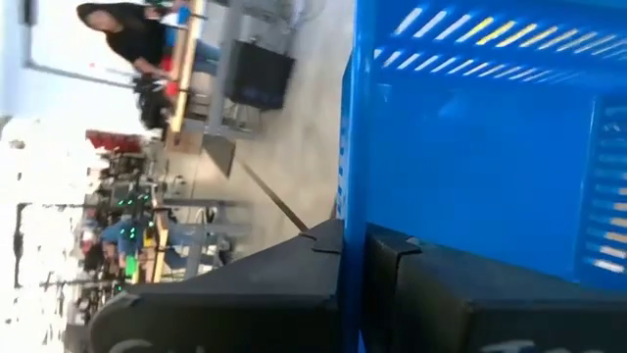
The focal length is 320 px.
Going by depth from the camera, is the spot at pixel (214, 219) the nearer one relative to the spot at pixel (339, 95)?
=> no
Going by depth from the camera, is the spot at pixel (522, 339) the nearer one relative to the spot at pixel (433, 83)?
=> yes
Going by depth from the camera, is the spot at pixel (285, 214) the nearer one relative to the spot at pixel (446, 129)?
=> no
Tell me the distance between the camera and the spot at pixel (512, 141).
=> about 17.0 cm
